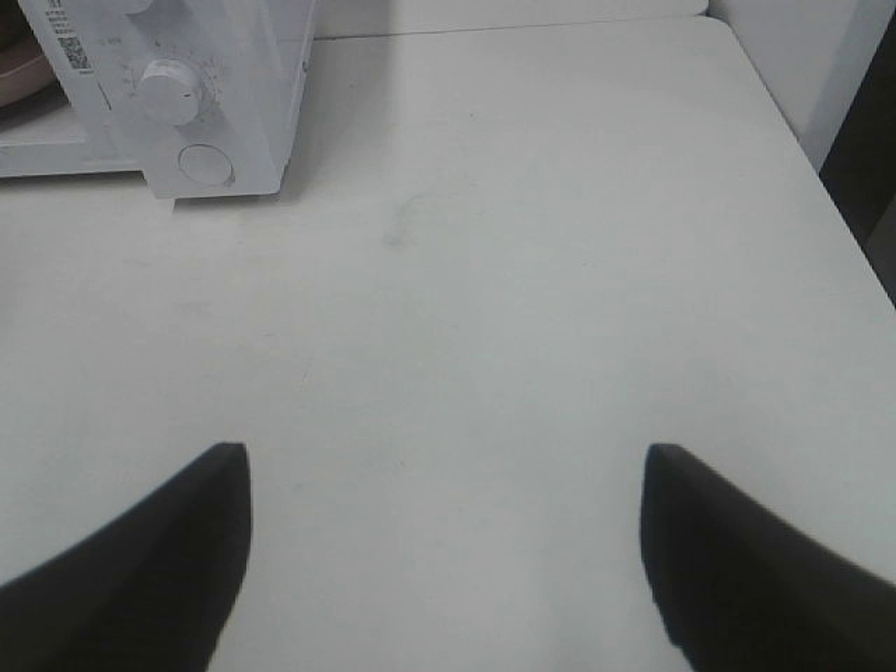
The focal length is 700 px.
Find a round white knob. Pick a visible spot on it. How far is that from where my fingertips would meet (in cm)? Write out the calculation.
Where the fingertips would meet: pixel (450, 491), depth ~ 12.0 cm
Round white knob: pixel (172, 94), depth ~ 43.2 cm
Ahead = object depth - fingertip depth = 43.2 - 12.0 = 31.2 cm
Right of the fingertips ~ -16.9 cm
Down from the fingertips ~ -16.3 cm
Distance = sqrt(ahead**2 + right**2 + down**2) = sqrt(31.2**2 + (-16.9)**2 + (-16.3)**2) = 39.0 cm
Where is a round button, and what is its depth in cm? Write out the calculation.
Location: (203, 164)
Edge pixels: (179, 165), (231, 165)
Apparent size = 231 - 179 = 52 px
Real size ~ 3.6 cm
Distance = focal length * real size / apparent size = 700 * 3.6 / 52 = 48.5 cm
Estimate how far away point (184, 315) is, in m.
0.47
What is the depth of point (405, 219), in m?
0.52
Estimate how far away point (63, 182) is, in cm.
56.0
